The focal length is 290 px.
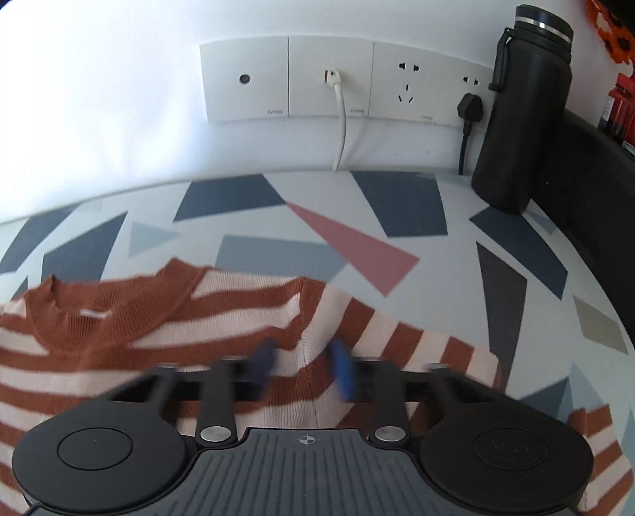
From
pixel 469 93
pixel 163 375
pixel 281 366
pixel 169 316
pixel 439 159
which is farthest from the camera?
pixel 439 159

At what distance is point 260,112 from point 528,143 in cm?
28.8

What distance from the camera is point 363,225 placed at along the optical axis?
0.832 ft

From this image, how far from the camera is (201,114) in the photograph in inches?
10.33

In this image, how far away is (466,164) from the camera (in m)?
0.327

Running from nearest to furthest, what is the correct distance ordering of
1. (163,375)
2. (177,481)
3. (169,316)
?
(177,481) → (163,375) → (169,316)

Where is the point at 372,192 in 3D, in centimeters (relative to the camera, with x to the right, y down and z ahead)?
(7.1, -8.5, 29.0)

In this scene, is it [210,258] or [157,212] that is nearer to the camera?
[210,258]

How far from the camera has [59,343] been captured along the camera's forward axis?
0.518ft

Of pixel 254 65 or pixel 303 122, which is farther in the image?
pixel 303 122

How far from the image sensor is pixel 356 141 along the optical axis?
305 millimetres

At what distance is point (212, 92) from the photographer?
0.247m

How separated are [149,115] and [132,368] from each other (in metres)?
0.253

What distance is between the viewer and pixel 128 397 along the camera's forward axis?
0.069 meters

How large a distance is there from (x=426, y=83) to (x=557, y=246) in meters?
0.239

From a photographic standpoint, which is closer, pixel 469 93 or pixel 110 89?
pixel 110 89

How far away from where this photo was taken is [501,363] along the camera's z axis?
0.529ft

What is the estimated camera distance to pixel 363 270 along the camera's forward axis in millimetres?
218

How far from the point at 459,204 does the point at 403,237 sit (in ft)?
0.338

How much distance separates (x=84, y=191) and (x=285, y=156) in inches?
10.24

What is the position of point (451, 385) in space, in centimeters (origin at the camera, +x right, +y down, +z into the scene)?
(4.3, 3.2, 7.5)

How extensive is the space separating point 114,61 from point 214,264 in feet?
0.809

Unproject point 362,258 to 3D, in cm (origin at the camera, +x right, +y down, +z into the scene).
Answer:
(4.6, -1.3, 22.6)
